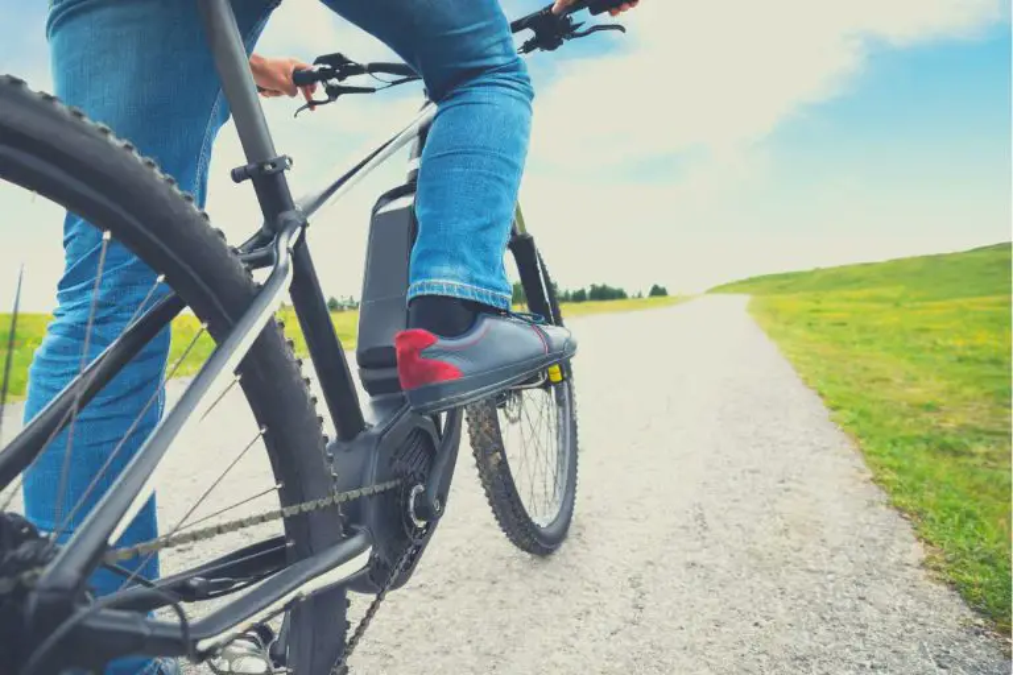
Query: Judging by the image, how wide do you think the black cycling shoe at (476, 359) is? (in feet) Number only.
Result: 0.3
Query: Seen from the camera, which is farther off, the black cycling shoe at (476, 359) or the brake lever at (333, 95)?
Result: brake lever
